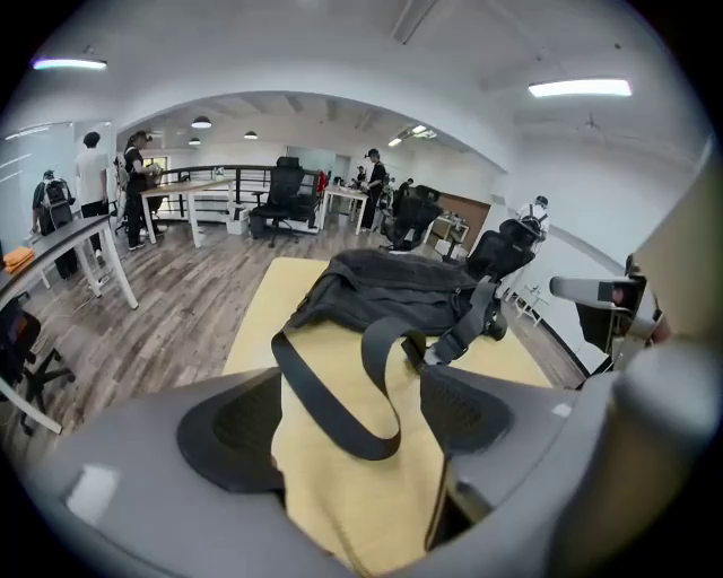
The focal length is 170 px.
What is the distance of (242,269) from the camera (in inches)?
62.12

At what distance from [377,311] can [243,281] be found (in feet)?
5.210

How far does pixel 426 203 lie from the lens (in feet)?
5.678

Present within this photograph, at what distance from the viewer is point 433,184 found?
5287mm

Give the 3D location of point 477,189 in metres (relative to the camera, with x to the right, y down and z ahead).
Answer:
(3.214, -2.609, 3.620)

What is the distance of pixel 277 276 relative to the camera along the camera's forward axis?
0.374 m

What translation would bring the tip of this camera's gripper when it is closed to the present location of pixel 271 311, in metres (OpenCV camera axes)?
(-0.160, -0.009, 0.175)

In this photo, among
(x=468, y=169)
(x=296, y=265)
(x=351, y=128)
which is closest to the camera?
(x=296, y=265)

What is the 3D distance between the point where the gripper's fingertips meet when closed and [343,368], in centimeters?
13.0

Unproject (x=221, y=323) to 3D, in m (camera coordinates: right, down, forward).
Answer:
(-0.957, 0.263, 1.012)

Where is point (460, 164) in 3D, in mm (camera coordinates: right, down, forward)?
(3164, -3751, 4068)

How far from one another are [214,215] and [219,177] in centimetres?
81.2

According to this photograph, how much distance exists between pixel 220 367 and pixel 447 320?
114.6 cm

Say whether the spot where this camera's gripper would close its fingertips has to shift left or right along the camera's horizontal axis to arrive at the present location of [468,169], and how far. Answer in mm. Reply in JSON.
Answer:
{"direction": "right", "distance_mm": 3203}

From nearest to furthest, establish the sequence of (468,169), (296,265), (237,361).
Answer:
(237,361)
(296,265)
(468,169)

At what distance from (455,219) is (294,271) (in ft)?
15.511

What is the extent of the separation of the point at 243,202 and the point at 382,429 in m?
3.387

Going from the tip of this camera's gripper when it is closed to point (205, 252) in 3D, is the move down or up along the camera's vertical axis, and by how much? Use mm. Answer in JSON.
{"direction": "up", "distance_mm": 476}

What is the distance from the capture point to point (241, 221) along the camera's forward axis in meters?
2.191

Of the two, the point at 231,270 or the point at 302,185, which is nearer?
the point at 231,270

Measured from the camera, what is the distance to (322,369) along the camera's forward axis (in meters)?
0.214

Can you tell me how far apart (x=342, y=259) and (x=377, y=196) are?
11.579ft

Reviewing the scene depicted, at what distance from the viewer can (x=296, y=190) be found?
2.201m

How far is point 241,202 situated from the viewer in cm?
240.4

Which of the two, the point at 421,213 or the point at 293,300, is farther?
the point at 421,213

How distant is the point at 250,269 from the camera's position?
5.297 ft

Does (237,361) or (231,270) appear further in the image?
(231,270)
